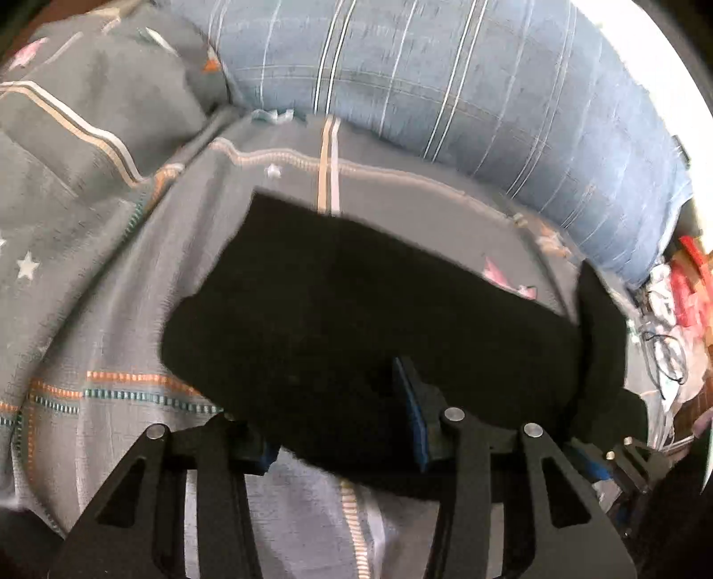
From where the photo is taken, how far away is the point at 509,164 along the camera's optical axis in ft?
1.072

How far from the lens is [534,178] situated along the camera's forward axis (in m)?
0.335

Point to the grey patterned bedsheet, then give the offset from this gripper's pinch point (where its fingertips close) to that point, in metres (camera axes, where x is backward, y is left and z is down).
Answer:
[112,267], offset (-0.003, 0.154, -0.050)

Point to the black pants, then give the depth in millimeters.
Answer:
[366, 312], 154 millimeters

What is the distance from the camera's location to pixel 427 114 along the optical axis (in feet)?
0.948

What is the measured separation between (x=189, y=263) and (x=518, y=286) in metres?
0.273

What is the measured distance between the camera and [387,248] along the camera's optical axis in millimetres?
186

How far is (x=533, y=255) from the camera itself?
26.4cm

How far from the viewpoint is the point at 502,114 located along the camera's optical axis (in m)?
0.273

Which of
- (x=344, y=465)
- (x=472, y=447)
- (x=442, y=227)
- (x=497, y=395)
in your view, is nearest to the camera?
(x=472, y=447)

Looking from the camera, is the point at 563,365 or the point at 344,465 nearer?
the point at 344,465

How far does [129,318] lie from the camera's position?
0.123 metres

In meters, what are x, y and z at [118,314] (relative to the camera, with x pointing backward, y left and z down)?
(-0.120, 0.132, 0.014)

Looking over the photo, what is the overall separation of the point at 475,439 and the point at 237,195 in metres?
0.213

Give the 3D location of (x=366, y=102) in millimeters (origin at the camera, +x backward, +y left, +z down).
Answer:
(-281, -26, -232)

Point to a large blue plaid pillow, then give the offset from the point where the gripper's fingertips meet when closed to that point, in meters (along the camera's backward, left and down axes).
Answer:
[468,80], offset (-0.118, -0.159, -0.304)

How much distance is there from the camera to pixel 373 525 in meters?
0.105

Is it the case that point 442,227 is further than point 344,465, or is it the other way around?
point 442,227

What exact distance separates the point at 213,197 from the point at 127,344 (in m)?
0.124

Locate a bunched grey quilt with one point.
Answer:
[67, 112]

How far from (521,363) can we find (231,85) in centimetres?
43.3
